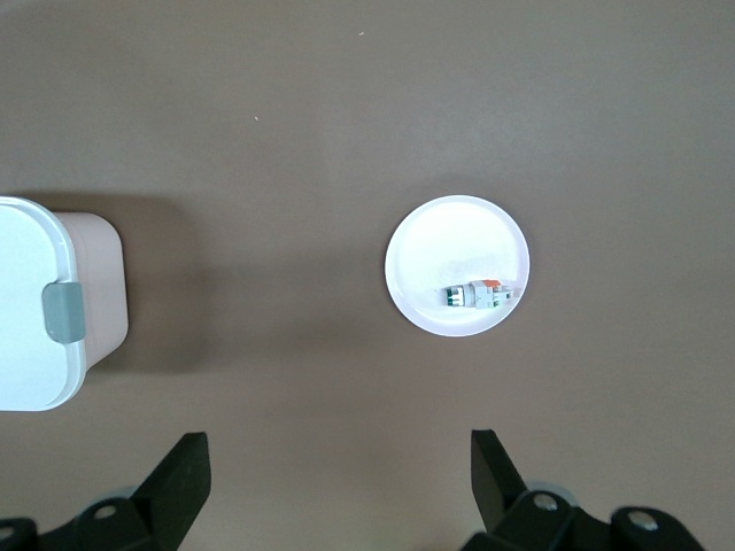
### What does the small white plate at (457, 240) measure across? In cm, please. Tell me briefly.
The small white plate at (457, 240) is approximately 18.7cm in width.

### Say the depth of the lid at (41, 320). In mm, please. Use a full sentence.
Relative to the camera, the lid at (41, 320) sits at a depth of 468mm.

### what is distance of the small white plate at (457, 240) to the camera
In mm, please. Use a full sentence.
Seen from the camera, the small white plate at (457, 240) lies at a depth of 581mm.

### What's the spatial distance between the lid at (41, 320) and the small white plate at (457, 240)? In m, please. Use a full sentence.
A straight line from the lid at (41, 320) to the small white plate at (457, 240) would be 0.486m long.

